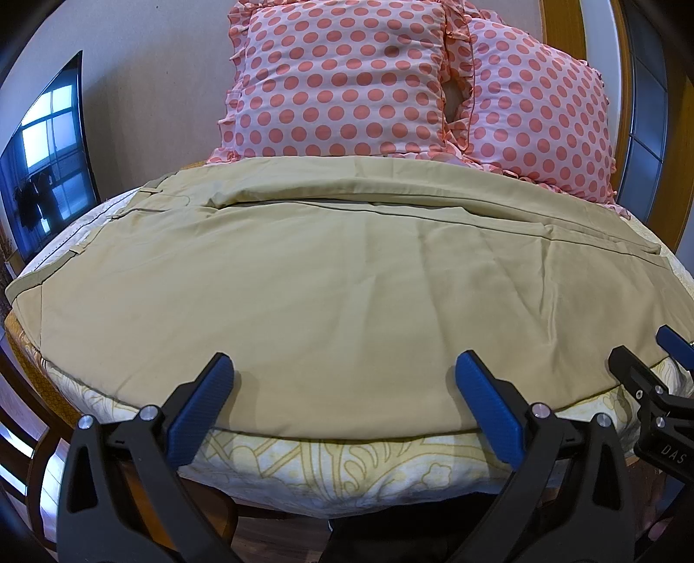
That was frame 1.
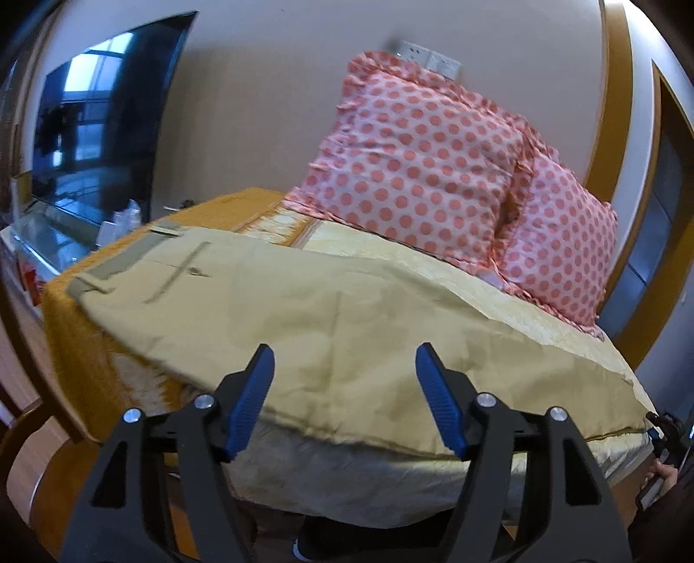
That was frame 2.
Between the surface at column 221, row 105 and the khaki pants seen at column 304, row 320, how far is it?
0.734 m.

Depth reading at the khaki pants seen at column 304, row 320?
0.223 m.

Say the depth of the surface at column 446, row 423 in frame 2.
0.074 m.

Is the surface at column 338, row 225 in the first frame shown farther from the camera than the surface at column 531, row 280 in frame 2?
Nope.

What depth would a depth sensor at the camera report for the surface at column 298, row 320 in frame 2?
0.220 m.

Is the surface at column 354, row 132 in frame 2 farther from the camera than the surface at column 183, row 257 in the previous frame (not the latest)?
Yep.

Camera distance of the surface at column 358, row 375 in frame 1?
0.110 m.

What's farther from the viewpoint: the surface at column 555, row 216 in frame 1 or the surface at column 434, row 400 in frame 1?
The surface at column 555, row 216 in frame 1.

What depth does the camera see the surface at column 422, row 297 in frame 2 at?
0.343 m.

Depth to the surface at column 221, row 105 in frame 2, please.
0.583 m.

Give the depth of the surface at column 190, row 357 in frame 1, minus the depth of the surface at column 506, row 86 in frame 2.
-0.358 m.

